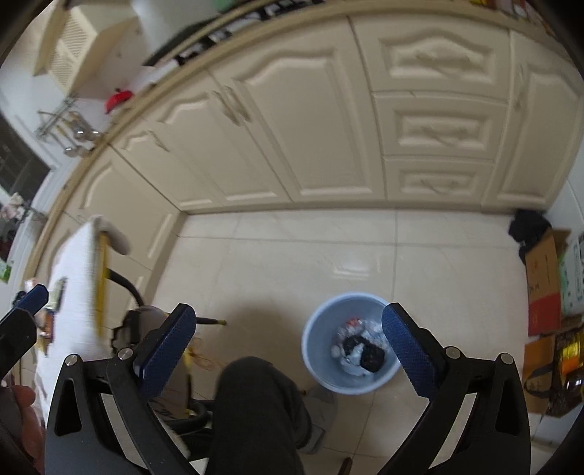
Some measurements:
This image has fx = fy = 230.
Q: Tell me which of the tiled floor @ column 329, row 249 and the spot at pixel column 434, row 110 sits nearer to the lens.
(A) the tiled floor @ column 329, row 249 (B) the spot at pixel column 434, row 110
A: B
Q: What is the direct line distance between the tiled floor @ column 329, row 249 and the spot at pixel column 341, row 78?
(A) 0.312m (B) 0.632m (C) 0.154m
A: B
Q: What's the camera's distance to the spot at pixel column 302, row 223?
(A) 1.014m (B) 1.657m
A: A
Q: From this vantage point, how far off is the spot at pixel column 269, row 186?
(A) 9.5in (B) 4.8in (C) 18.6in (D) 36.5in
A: D
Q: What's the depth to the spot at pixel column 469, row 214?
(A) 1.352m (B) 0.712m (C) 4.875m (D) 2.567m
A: B
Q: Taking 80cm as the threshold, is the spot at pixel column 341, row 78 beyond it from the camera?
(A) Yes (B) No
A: B
